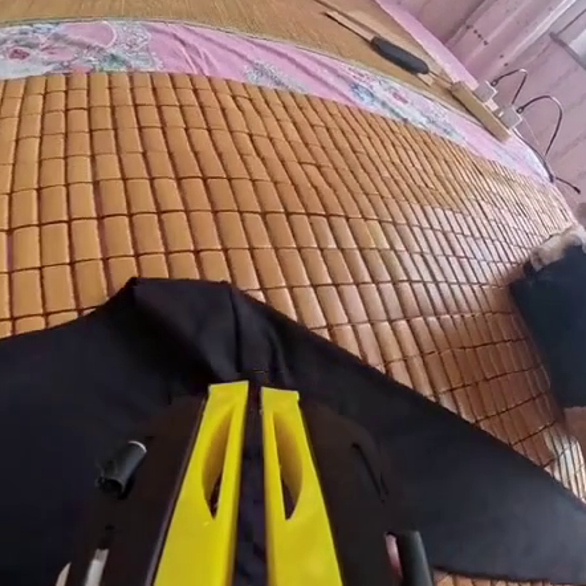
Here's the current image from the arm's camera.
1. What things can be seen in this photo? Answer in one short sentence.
A tan tiled mat, a black garment, a yellow and black gripper, pink floral fabric, a power strip with plugs and cords, and a dark-handled tool are in view.
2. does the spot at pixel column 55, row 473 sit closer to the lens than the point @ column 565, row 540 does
Yes
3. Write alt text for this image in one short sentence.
A yellow and black gripper reaches over a black garment spread on a tan tiled mat.
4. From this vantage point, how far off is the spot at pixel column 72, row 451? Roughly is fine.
About 0.16 m
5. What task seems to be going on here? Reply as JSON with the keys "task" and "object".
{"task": "handling or folding a garment", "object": "black garment"}
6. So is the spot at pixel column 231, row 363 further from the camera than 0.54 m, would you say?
No
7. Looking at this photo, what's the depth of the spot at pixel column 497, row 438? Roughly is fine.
About 0.30 m
